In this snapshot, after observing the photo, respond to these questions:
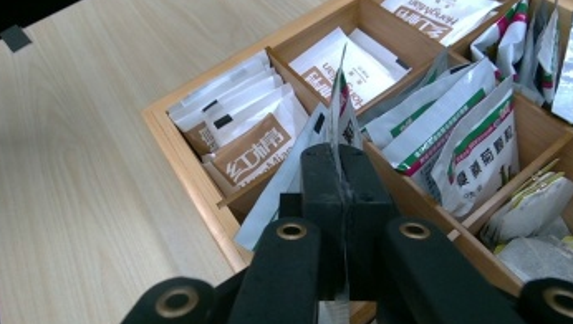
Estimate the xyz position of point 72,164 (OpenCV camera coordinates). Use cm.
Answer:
(-16.8, 0.2, 28.7)

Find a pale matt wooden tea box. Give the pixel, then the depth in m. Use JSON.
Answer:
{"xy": [197, 167], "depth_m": 0.174}

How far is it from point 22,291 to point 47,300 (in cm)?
2.0

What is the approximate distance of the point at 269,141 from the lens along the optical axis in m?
0.201

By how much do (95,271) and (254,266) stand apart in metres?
0.216

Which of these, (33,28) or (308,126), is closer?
(308,126)

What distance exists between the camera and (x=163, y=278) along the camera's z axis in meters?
0.227

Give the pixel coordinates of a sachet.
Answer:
(340, 106)

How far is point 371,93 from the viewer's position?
0.209 metres

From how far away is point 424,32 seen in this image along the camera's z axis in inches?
8.10

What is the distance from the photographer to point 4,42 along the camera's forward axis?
0.392m

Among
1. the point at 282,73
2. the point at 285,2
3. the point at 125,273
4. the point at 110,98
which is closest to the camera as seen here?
the point at 282,73

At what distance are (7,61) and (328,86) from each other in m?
0.354

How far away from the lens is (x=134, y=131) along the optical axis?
0.962 feet

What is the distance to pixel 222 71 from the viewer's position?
203 millimetres

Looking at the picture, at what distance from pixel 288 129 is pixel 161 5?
26.6 cm

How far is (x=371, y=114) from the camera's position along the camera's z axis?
0.165 m

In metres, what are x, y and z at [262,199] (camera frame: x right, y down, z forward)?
(-0.009, 0.014, 0.142)

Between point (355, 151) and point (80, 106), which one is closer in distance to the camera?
point (355, 151)
